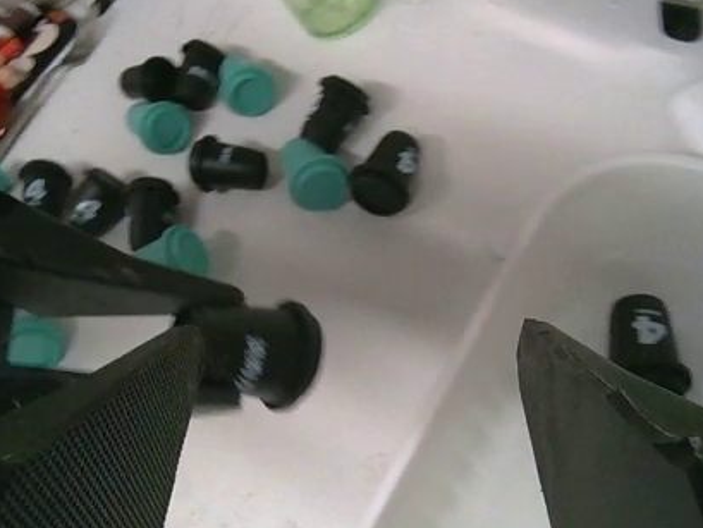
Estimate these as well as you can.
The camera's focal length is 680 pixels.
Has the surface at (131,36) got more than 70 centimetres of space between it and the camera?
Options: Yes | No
No
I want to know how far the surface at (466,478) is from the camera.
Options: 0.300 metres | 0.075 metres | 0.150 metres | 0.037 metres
0.300 metres
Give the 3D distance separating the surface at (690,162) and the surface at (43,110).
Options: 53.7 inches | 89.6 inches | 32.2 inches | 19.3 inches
19.3 inches
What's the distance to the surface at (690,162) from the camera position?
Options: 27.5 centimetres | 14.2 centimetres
27.5 centimetres
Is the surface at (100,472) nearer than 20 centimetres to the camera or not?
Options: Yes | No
Yes
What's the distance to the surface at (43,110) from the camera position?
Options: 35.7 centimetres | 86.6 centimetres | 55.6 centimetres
55.6 centimetres
